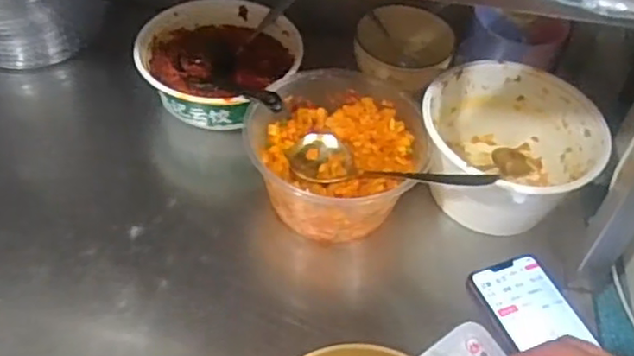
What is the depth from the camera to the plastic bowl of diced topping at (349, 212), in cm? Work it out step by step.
Edges: (248, 152), (431, 152)
Physical size parallel to the image plane ≈ 17.5 cm
Size in the image = 431 − 248 = 183 px
Focal length ≈ 650 px
Depth = focal length × physical size / size in the image = 650 × 17.5 / 183 = 62.2 cm
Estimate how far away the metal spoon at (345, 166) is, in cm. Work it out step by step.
Edges: (292, 171), (498, 175)
Physical size parallel to the image plane ≈ 18.5 cm
Size in the image = √((498 − 292)² + (175 − 171)²) = 206 px
Depth = focal length × physical size / size in the image = 650 × 18.5 / 206 = 58.4 cm
